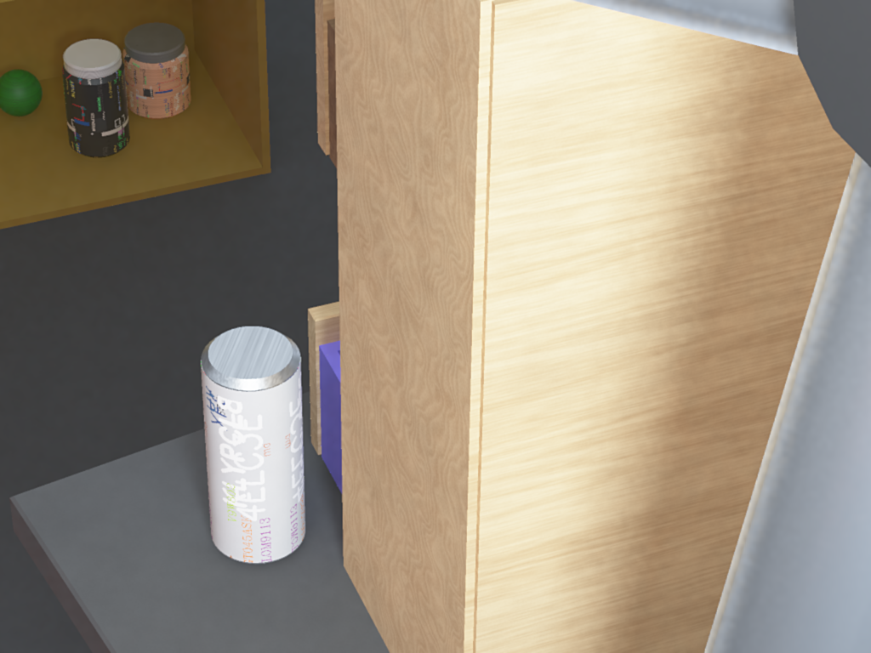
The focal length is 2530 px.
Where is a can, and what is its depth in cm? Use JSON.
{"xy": [254, 444], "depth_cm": 135.2}
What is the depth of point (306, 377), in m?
2.681
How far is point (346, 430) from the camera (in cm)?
134.0
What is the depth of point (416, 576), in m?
1.277
